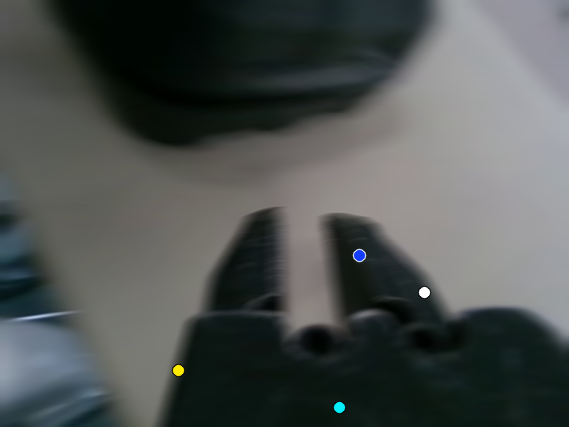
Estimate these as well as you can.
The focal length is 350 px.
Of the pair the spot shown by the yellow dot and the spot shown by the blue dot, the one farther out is the spot shown by the blue dot.
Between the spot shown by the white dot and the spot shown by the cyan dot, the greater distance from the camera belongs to the spot shown by the white dot.
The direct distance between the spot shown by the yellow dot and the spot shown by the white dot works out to 1.9 in.
